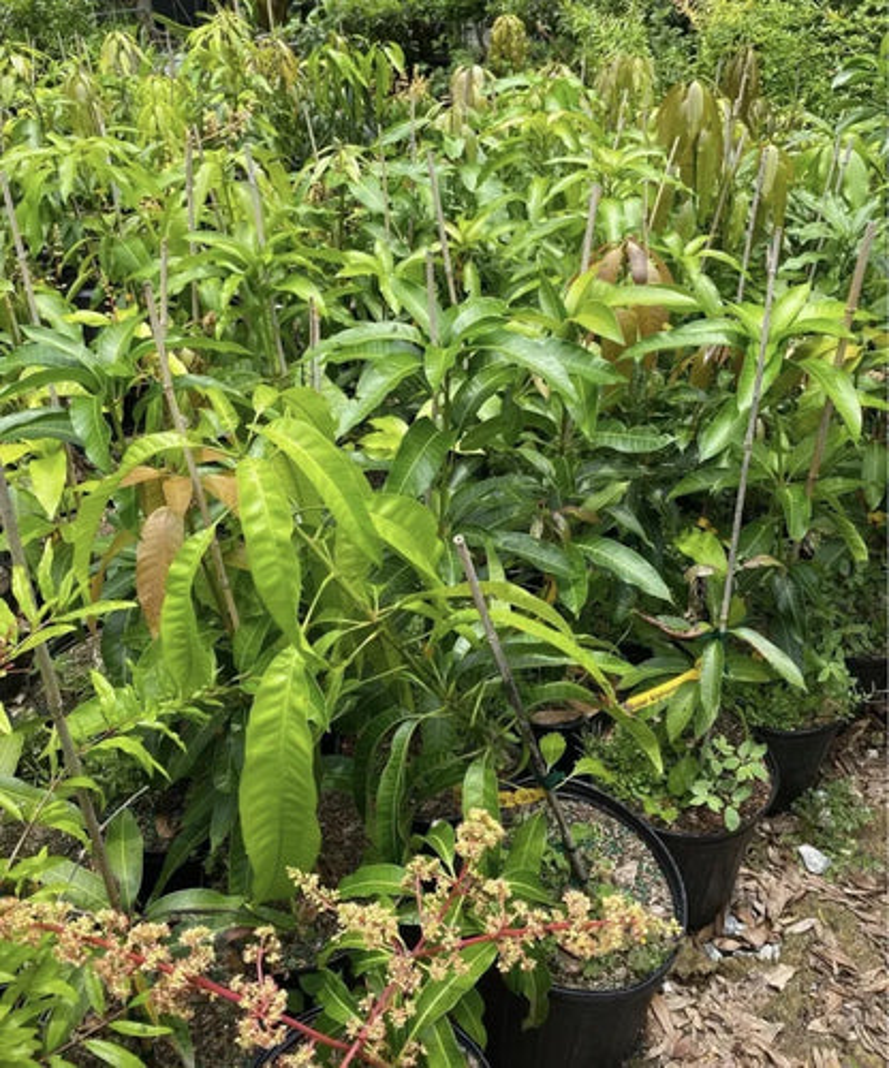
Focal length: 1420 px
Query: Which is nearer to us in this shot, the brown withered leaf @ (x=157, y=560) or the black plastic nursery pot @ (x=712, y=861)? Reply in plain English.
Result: From the camera's viewpoint, the closer of the brown withered leaf @ (x=157, y=560) and the black plastic nursery pot @ (x=712, y=861) is the brown withered leaf.
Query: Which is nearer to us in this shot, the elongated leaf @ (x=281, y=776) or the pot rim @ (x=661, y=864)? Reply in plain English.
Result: From the camera's viewpoint, the closer of the elongated leaf @ (x=281, y=776) and the pot rim @ (x=661, y=864) is the elongated leaf.
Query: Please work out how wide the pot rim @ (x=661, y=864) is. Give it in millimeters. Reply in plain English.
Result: The pot rim @ (x=661, y=864) is approximately 256 millimeters in width.
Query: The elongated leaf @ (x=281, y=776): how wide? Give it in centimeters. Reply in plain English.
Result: The true width of the elongated leaf @ (x=281, y=776) is 6.9 centimeters.
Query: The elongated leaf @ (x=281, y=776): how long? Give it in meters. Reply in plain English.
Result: The estimate for the length of the elongated leaf @ (x=281, y=776) is 0.246 meters.
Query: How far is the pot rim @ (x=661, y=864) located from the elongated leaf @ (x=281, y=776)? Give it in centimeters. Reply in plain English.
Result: Going straight from the pot rim @ (x=661, y=864) to the elongated leaf @ (x=281, y=776) covers 65.8 centimeters.
